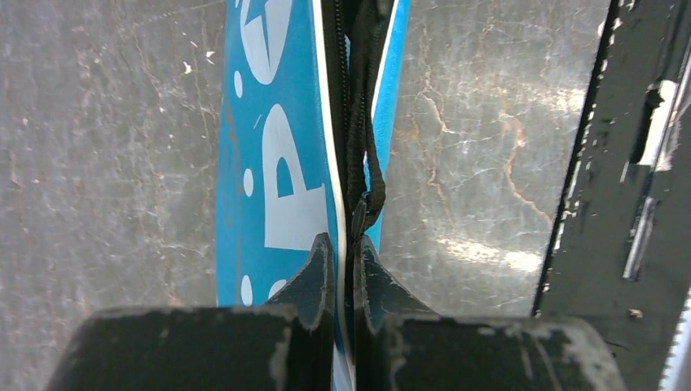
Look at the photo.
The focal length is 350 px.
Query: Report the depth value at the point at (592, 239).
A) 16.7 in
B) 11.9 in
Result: B)
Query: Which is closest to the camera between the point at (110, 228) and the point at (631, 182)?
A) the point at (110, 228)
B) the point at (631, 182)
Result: B)
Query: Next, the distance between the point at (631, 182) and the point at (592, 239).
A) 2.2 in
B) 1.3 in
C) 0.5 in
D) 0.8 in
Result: A)
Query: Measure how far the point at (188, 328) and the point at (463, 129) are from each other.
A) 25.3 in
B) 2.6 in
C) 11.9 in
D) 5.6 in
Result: C)
